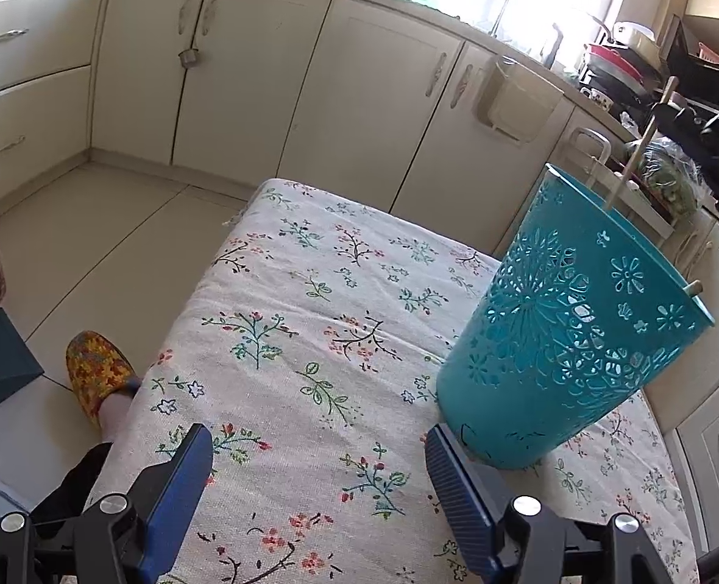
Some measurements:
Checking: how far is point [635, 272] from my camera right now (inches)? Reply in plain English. From the viewpoint of this photo, point [635, 272] is 4.9 inches away.
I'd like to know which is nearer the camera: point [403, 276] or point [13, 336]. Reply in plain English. In this photo, of point [403, 276] and point [13, 336], the one closer to the camera is point [403, 276].
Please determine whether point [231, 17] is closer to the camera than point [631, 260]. Nope
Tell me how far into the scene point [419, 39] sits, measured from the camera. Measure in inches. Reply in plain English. Measured from the camera, point [419, 39] is 33.0 inches away.
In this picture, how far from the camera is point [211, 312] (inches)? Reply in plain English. The scene depth at point [211, 312] is 8.5 inches.
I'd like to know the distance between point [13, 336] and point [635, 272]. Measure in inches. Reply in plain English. A straight line from point [13, 336] to point [635, 272] would be 35.2 inches long.
